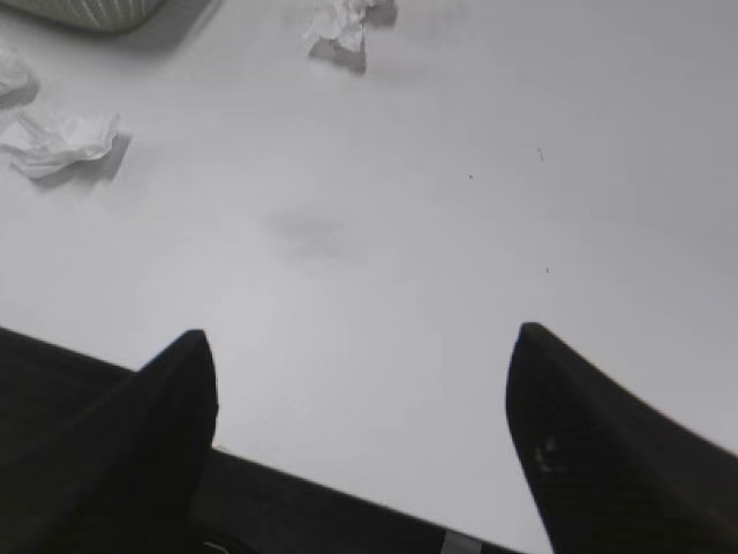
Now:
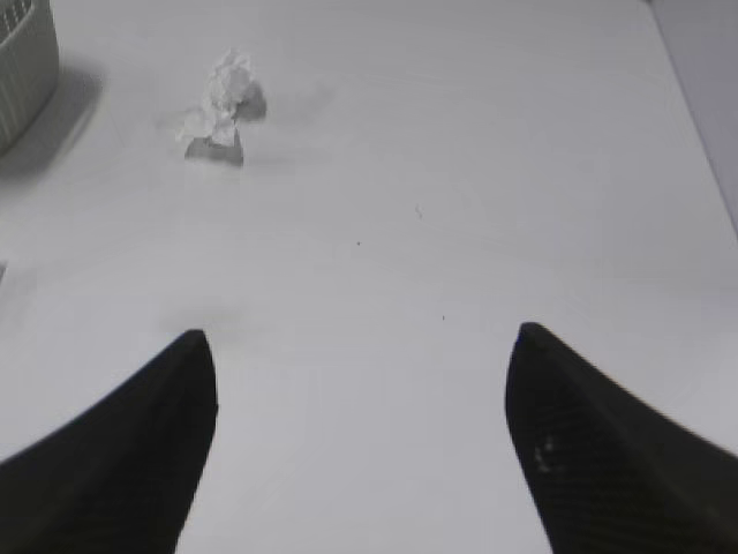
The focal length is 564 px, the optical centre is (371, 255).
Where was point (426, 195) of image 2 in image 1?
[549, 136]
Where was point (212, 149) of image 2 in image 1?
[337, 52]
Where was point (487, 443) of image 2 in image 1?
hidden
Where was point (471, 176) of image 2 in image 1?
[603, 122]
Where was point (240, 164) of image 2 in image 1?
[362, 72]
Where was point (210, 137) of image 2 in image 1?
[337, 40]
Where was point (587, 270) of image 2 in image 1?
[713, 247]
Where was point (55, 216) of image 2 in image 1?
[180, 97]
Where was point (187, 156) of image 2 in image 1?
[310, 56]
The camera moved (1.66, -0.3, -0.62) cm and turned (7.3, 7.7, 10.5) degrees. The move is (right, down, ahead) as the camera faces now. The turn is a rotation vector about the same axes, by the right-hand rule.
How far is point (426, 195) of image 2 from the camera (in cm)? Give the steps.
Match in image 1: (549, 136)
Lens distortion: small
Corrected for the turn = (549, 136) rotated by (-7.3, -7.7, -10.5) degrees = (449, 190)
Disparity in x = 449 - 426 = 23 px
Pixels from centre = 449 - 371 = 78 px
Depth = (focal length × move right - pixels from centre × move ahead) / disparity = (564 × 1.66 - 78 × (-0.62)) / 23 = (936.24 - (-48.36)) / 23 = 984.6 / 23 = 42.8 cm
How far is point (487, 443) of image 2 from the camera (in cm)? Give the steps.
Match in image 1: hidden, so can't triangulate
Depth by eye ≈ 31.9 cm
